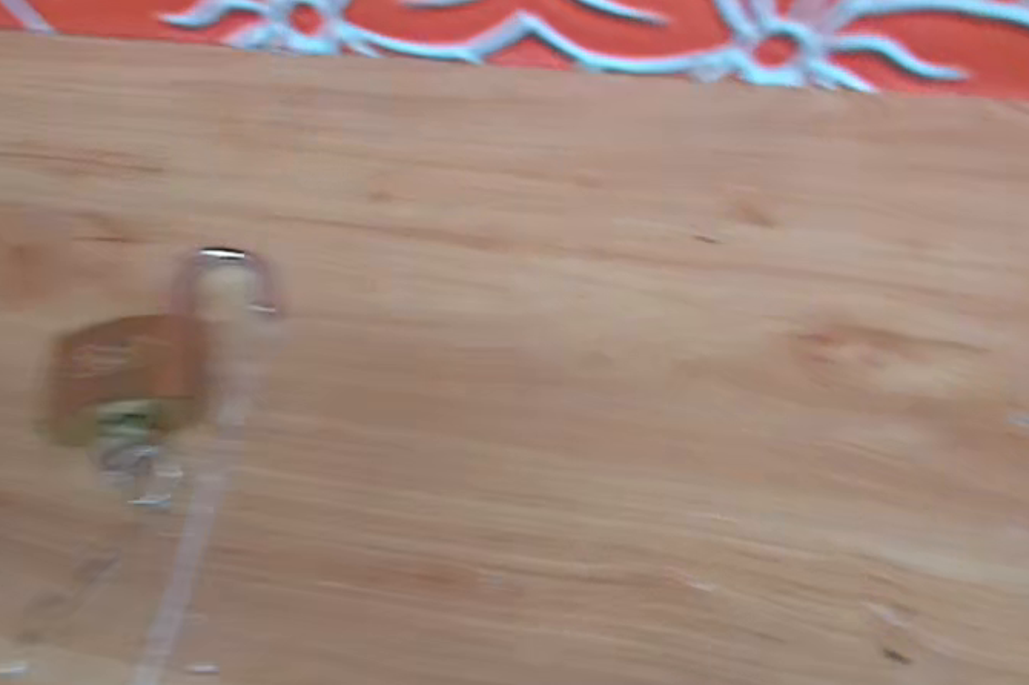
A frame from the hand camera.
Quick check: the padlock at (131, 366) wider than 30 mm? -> yes
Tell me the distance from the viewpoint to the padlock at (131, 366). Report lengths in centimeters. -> 34.3 cm
